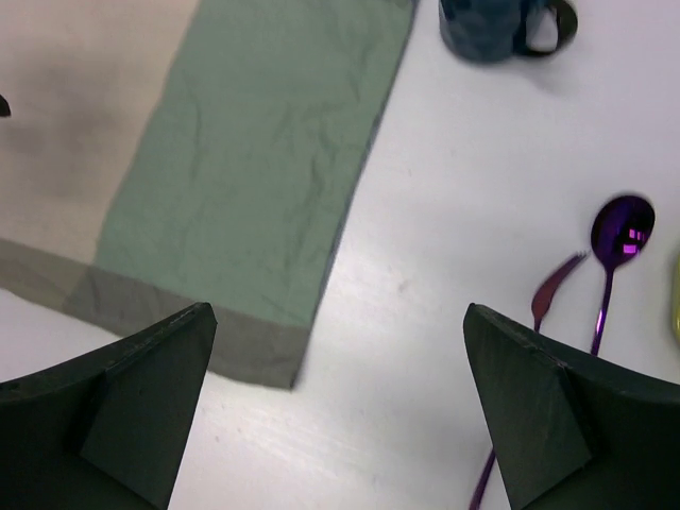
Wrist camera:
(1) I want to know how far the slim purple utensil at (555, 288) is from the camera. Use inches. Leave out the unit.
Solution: 12.1
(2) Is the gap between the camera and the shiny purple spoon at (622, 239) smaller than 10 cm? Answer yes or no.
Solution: no
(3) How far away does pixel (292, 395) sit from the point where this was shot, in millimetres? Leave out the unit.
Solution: 326
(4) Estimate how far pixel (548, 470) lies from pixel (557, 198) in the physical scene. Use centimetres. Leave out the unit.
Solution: 27.7
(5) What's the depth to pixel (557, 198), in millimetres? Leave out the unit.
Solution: 319
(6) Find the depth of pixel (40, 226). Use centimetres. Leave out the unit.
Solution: 38.0
